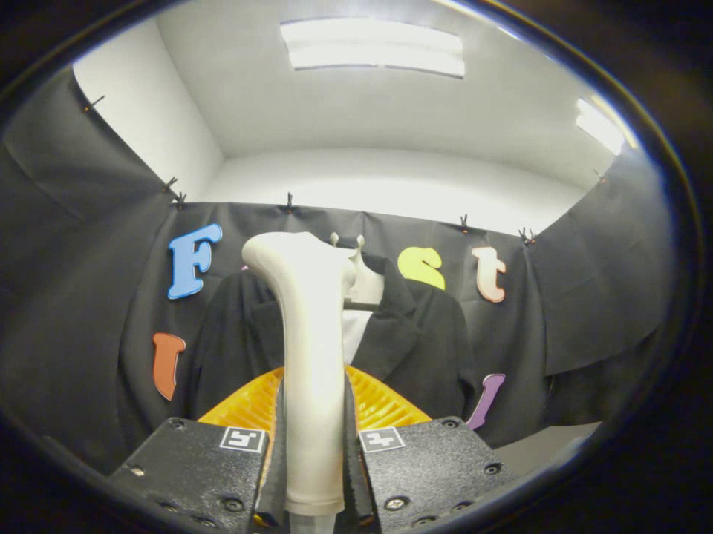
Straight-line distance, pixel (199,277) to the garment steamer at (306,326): eighty-two centimetres.
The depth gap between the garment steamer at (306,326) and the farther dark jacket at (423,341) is nineteen centimetres.
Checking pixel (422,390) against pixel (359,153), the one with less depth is pixel (422,390).
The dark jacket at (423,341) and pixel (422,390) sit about eight centimetres from each other.
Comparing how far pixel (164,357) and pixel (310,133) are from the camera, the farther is pixel (310,133).
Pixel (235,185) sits one hundred seventy-one centimetres from the camera.
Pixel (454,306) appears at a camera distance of thirty-six centimetres.
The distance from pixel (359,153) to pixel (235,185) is one hundred seven centimetres.
